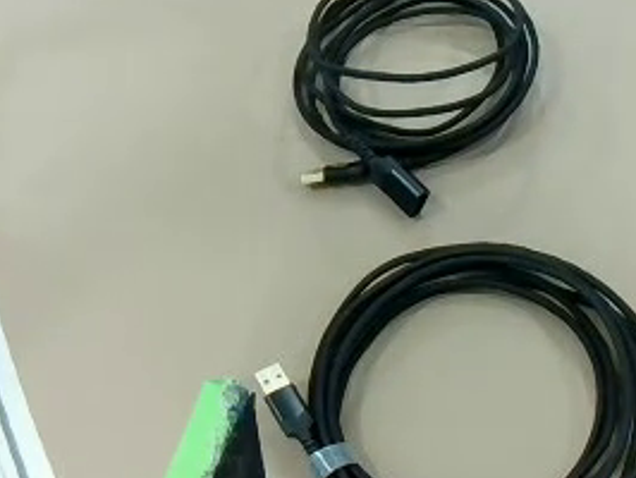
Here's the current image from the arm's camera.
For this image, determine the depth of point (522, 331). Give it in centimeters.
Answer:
approx. 39.2cm
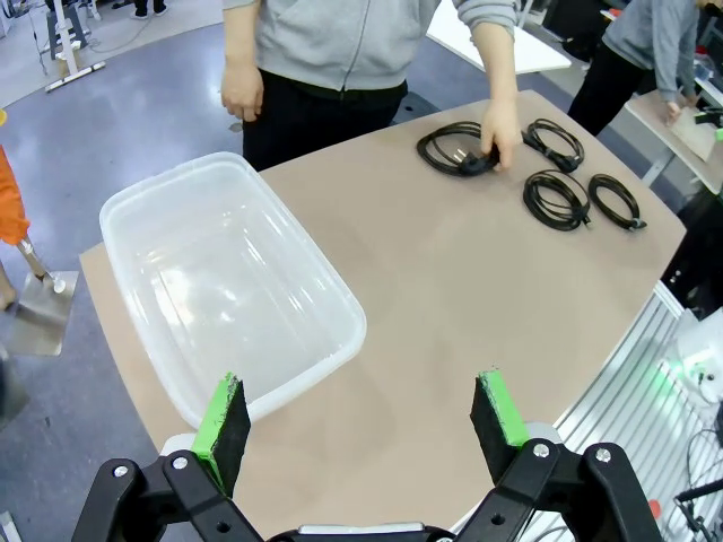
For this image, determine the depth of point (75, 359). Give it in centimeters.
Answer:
approx. 125.7cm
